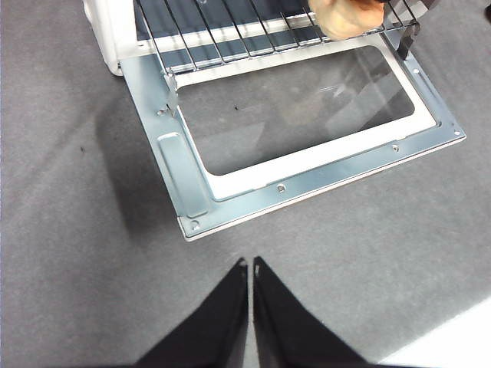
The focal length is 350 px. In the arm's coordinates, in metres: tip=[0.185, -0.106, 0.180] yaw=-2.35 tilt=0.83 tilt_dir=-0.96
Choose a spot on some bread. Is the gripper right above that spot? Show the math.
Bread: at (343, 19)
Where the gripper would land: (212, 306)
Gap right in the picture ≈ 0.084 m
Gap up in the picture ≈ 0.207 m
Picture right, in the arm's axes = (cos(yaw), sin(yaw)) = (cos(-2.35), sin(-2.35)) = (-0.703, -0.711)
Picture up, in the arm's axes = (-sin(yaw), cos(yaw)) = (0.711, -0.703)
Move = gap right · picture right + gap up · picture up = 0.084 · (-0.703, -0.711) + 0.207 · (0.711, -0.703) = (0.088, -0.205) m
Goal = tip + move = (0.185, -0.106) + (0.088, -0.205) = (0.273, -0.311) m
Distance to move = √(0.088² + (-0.205)²) = 0.223 m
Lined up (within 0.02 m)? 0.223 ≥ 0.02, so no
